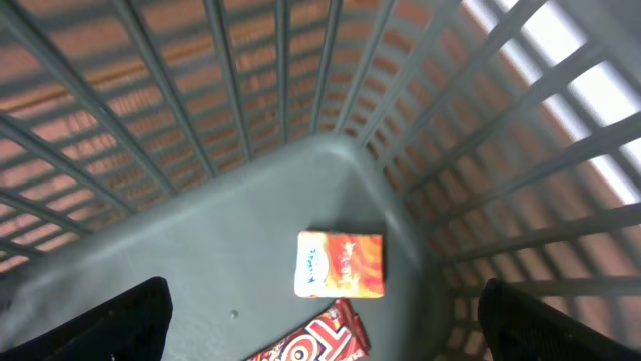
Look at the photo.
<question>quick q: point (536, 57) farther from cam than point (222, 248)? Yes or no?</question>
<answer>No</answer>
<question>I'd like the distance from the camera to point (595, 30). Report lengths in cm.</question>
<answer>13.3cm</answer>
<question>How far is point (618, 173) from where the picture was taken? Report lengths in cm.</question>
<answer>14.5cm</answer>
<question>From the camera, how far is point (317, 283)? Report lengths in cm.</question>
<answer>26.5cm</answer>
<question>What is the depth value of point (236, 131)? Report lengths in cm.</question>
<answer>25.1cm</answer>
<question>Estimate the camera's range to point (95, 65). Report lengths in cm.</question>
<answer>14.5cm</answer>
